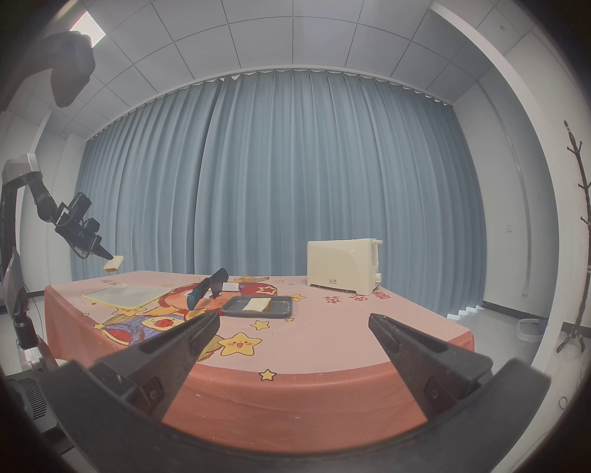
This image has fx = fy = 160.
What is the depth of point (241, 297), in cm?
40.1
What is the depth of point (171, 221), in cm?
120.1
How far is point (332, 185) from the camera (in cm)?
125.4
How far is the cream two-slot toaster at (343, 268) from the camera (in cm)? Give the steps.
True span ≈ 14.8 cm
Edge pixels: (343, 289), (345, 240)
Span in pixels = √((345 − 343)² + (289 − 240)²) = 49 px
Depth = focal length × true span / span in pixels = 160 × 14.8 / 49 = 48.3 cm
